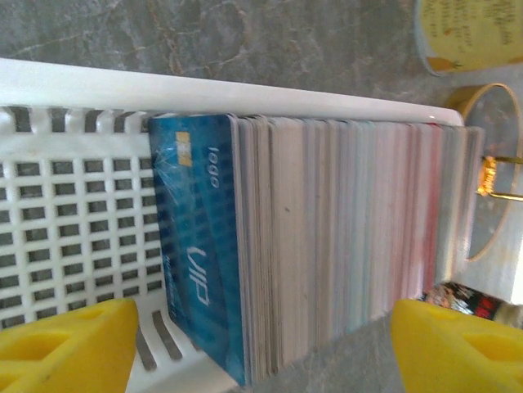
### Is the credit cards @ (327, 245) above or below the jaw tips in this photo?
The credit cards @ (327, 245) appears above the jaw tips in the photo.

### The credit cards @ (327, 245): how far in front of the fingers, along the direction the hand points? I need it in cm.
About 2.3 cm along the axis.

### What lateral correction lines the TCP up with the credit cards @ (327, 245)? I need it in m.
That's 0.021 m right.

